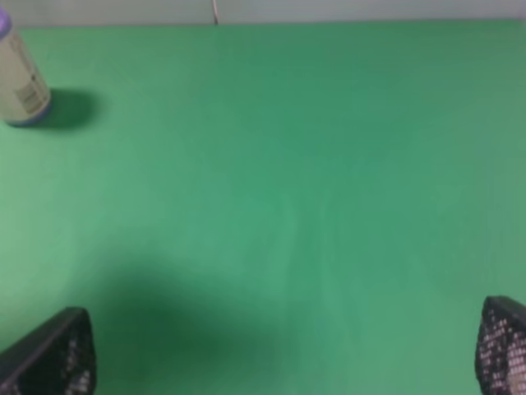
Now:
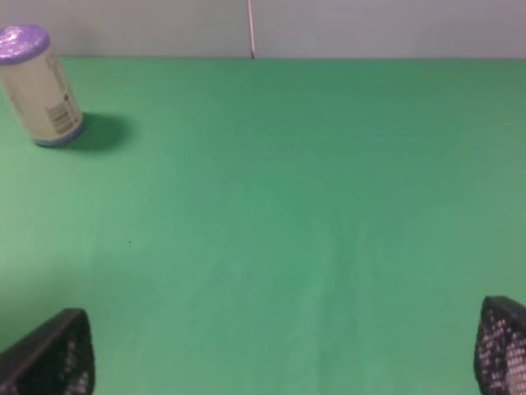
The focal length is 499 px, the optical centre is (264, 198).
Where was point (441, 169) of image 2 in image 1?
[397, 133]
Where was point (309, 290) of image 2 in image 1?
[278, 257]
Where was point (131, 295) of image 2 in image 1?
[115, 270]
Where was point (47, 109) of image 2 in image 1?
[15, 91]
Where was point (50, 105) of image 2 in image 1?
[18, 87]
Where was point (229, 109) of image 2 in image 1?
[196, 80]
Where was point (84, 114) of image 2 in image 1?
[51, 91]
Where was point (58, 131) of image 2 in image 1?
[28, 111]
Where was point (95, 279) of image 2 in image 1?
[80, 256]
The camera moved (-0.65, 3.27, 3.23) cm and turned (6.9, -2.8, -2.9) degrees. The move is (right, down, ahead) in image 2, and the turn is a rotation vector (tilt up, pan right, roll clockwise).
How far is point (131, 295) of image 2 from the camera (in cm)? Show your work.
Same point in image 1: (115, 270)
Lens distortion: small
Without the rotation = (115, 270) rotated by (-6.9, 2.8, 2.9) degrees = (133, 324)
Disparity in y = 324 - 295 = 29 px
Pixels from centre = 324 - 198 = 126 px
Depth = (focal length · move down - pixels from centre · move ahead) / disparity = (499 · 3.27 - 126 · 3.23) / 29 = (1631.73 - 406.98) / 29 = 1224.75 / 29 = 42.2 cm
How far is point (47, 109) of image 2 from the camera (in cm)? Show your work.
Same point in image 1: (15, 91)
Lens distortion: small
Without the rotation = (15, 91) rotated by (-6.9, 2.8, 2.9) degrees = (53, 143)
Disparity in y = 143 - 109 = 34 px
Pixels from centre = 143 - 198 = -55 px
Depth = (focal length · move down - pixels from centre · move ahead) / disparity = (499 · 3.27 - (-55) · 3.23) / 34 = (1631.73 - (-177.65)) / 34 = 1809.38 / 34 = 53.2 cm
